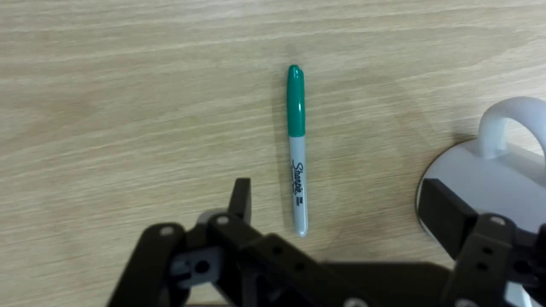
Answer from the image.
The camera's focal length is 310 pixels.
What distance separates the surface at (21, 103) from the camera, in cm? Digits only.
Answer:
21.8
What distance separates the mug @ (482, 175) from the camera, in cm? Digits only.
Answer:
22.0
What distance separates the surface at (14, 50) from the camera, in cm? Digits only.
Answer:
20.9
